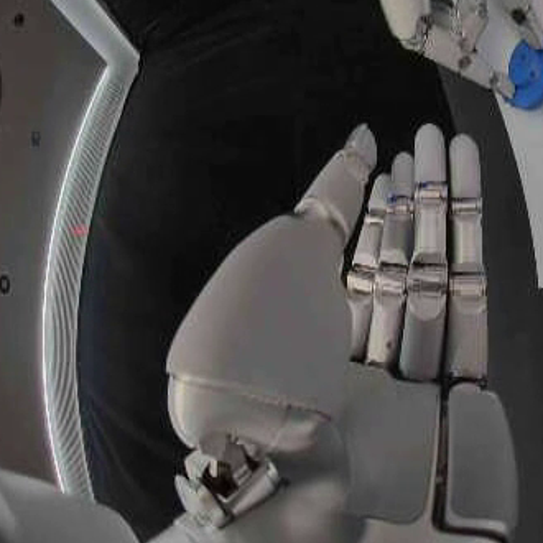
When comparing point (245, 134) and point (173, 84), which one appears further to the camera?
point (173, 84)

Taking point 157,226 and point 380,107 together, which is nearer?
point 380,107

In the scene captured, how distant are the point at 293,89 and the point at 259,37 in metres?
0.406

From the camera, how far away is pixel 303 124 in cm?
68.0

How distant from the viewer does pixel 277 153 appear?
70.0 cm

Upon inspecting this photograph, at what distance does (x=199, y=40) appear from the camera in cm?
100.9

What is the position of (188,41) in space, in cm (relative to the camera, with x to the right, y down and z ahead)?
(-58.0, -107.6, 105.0)

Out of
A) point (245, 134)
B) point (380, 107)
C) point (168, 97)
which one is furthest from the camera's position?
point (168, 97)

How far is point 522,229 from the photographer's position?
134 mm

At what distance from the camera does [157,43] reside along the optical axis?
1.160m

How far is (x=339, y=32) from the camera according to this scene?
0.693 meters

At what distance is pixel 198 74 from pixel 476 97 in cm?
117.7

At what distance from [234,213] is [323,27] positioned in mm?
775

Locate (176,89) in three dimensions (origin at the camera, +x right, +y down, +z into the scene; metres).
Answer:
(-0.536, -0.725, 0.979)

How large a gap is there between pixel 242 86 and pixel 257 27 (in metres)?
0.363

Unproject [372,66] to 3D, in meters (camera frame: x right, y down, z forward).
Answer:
(0.348, -0.601, 0.616)

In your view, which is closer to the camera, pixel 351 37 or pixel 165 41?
pixel 351 37

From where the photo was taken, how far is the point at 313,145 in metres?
0.655

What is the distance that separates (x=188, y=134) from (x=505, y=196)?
3.422 feet

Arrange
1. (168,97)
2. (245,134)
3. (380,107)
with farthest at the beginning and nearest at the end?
(168,97)
(245,134)
(380,107)

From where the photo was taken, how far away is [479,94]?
16.8 cm

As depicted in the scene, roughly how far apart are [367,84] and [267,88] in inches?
15.39

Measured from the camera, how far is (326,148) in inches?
25.03
